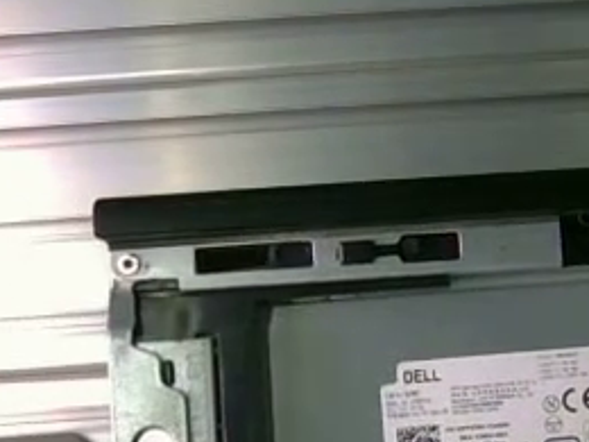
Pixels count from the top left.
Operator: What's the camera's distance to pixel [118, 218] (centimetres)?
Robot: 20.9 cm.
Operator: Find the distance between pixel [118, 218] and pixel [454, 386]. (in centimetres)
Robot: 8.6 cm.
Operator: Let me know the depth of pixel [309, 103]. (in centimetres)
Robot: 39.0 cm.
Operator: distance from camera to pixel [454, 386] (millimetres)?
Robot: 208 mm.
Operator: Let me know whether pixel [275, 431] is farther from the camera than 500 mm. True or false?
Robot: False.
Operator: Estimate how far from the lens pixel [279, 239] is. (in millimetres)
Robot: 209 mm.
